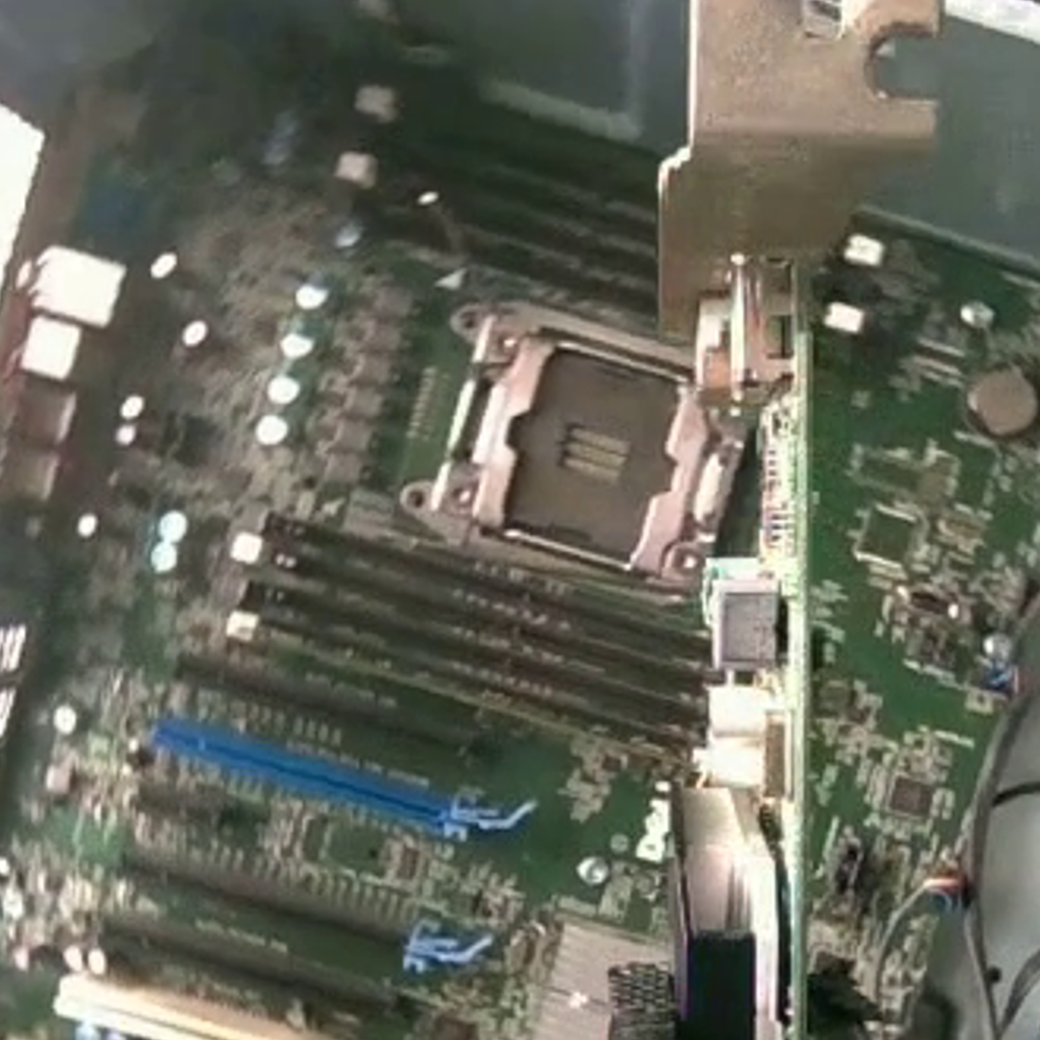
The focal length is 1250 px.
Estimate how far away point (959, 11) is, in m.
0.23
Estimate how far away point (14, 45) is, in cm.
29.4
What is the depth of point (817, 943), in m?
0.38
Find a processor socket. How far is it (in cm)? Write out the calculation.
Position in the image: (587, 458)
Opposite edges: (457, 409), (729, 490)
Size in the image = sqrt((729 - 457)^2 + (490 - 409)^2) = 284 px
Actual size: about 8.4 cm
Depth = focal length * actual size / size in the image = 1250 * 8.4 / 284 = 37.0 cm
